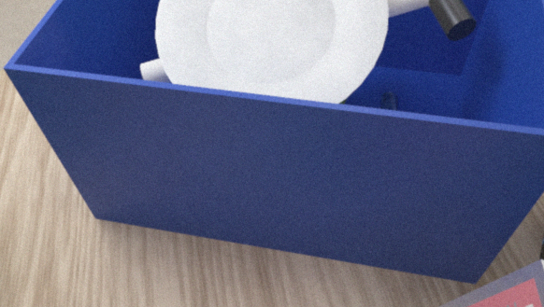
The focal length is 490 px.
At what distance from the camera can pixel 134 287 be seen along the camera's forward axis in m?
0.484

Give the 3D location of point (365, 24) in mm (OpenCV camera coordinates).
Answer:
(80, -111, 423)

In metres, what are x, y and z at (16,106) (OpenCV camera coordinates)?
(-0.340, -0.062, 0.645)

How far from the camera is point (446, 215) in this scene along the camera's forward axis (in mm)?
396

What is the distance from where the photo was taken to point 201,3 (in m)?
0.455

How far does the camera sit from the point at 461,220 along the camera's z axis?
39.8 centimetres

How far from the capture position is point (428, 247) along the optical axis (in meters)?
0.441

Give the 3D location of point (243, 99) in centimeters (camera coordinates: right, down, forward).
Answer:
(-2.0, -3.7, 33.6)

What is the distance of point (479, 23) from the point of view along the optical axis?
587mm

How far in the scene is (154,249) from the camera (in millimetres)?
509

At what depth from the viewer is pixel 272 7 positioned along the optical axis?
0.448 m

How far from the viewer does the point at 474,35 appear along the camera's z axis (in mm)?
601
